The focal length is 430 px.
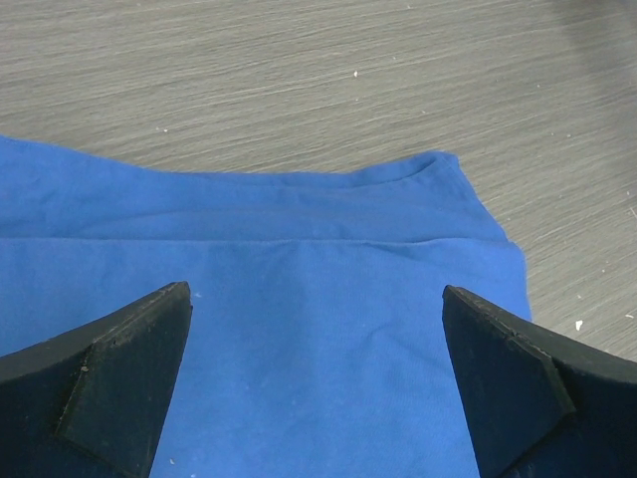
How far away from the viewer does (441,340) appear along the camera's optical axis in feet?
0.914

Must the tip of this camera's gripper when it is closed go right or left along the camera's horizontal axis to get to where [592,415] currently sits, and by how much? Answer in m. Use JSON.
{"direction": "right", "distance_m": 0.045}

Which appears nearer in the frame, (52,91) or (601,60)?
(52,91)

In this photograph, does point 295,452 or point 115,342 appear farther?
point 295,452

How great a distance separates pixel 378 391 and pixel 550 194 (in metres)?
0.295

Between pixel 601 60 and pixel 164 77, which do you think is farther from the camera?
pixel 601 60

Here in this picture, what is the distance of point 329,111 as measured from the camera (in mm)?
391

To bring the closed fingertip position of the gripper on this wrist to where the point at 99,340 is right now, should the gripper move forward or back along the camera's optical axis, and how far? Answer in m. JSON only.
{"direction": "back", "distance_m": 0.056}

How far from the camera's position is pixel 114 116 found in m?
0.340

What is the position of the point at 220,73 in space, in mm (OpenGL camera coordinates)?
(-85, 143, -373)

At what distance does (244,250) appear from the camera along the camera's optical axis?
9.89 inches

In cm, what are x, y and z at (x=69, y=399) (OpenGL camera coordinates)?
(-4.6, -3.0, -7.9)

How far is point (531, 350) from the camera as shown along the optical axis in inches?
3.44

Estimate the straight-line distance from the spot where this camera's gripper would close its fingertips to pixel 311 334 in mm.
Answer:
118

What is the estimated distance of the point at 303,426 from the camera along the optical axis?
9.98 inches

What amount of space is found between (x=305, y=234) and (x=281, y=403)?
0.335ft

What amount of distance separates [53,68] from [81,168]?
0.136 metres

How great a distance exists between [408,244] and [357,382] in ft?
0.304

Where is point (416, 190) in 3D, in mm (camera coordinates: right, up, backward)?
(78, 38, -340)

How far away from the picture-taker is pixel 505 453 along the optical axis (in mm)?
99

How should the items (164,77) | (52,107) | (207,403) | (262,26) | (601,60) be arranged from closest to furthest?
(207,403)
(52,107)
(164,77)
(262,26)
(601,60)

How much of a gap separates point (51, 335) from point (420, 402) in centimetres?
21.6

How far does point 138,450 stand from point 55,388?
0.144ft

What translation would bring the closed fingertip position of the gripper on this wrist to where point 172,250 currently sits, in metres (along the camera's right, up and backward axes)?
(-0.079, 0.012, -0.089)

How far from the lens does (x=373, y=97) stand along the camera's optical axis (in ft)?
1.337

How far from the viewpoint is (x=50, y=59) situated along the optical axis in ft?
1.112

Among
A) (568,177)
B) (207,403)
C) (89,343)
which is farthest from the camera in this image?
(568,177)
